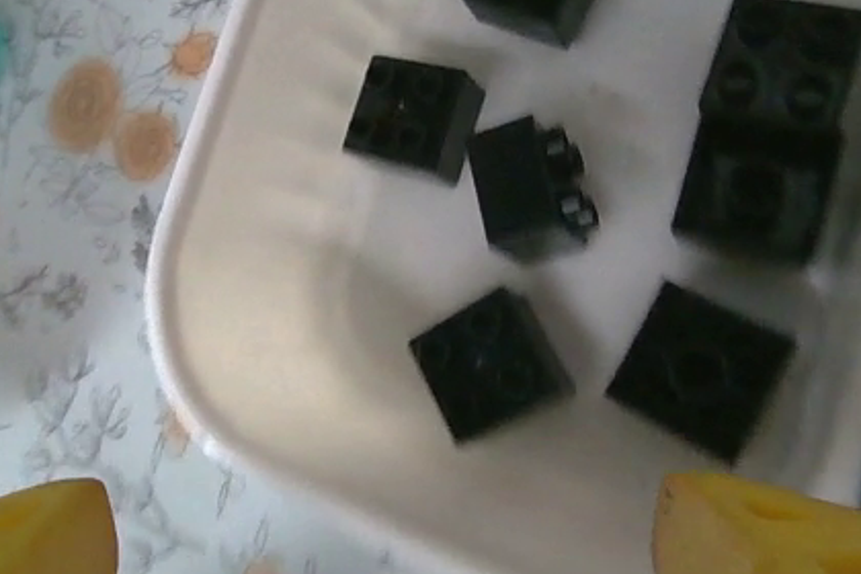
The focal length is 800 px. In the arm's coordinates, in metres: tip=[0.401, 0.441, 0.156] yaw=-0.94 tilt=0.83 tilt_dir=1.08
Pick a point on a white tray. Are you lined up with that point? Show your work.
White tray: pixel (251, 396)
Spot straight below the gripper: (599, 477)
Gap right in the image ≈ -0.080 m
Gap up in the image ≈ 0.021 m
Image right, in the arm's axes = (cos(yaw), sin(yaw)) = (cos(-0.94), sin(-0.94)) = (0.590, -0.808)
Image up, in the arm's axes = (-sin(yaw), cos(yaw)) = (0.808, 0.590)
Move = gap right · image right + gap up · image up = -0.080 · (0.590, -0.808) + 0.021 · (0.808, 0.590) = (-0.030, 0.077) m
New position = tip + move = (0.401, 0.441) + (-0.030, 0.077) = (0.371, 0.518) m
Distance to move = √((-0.030)² + 0.077²) = 0.083 m
Lined up (within 0.02 m)? 0.083 ≥ 0.02, so no
